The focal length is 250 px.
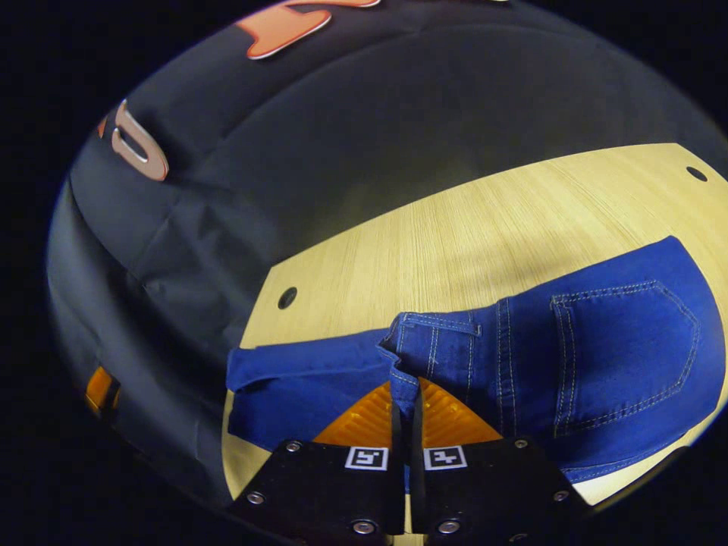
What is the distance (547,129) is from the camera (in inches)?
6.89

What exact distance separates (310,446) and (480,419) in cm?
7.3

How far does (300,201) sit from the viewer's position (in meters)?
0.317

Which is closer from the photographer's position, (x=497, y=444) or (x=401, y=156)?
(x=497, y=444)

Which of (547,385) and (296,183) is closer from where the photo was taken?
(547,385)

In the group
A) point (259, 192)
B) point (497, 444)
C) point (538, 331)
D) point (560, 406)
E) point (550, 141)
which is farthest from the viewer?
point (259, 192)

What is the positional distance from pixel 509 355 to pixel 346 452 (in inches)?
4.47

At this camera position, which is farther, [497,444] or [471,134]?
[471,134]

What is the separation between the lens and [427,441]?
0.071 meters

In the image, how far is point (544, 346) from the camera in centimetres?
11.0

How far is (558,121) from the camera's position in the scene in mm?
160

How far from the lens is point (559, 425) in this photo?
0.073 m

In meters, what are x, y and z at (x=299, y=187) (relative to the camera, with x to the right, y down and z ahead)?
(-0.090, -0.128, 0.299)

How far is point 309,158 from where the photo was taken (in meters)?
0.263

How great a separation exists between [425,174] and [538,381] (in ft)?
0.906

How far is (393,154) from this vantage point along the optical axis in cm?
25.2

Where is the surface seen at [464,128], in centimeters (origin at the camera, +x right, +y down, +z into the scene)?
(10.2, -18.4, 20.6)

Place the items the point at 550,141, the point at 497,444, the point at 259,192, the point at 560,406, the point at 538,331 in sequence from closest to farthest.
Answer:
the point at 497,444
the point at 560,406
the point at 538,331
the point at 550,141
the point at 259,192

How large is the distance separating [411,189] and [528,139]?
17.4 cm

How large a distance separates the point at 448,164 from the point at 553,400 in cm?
29.0

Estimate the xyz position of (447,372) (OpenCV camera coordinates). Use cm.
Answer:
(5.1, 7.2, 13.5)

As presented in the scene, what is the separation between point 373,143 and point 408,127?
0.046 meters

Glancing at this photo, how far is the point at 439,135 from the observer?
8.68 inches
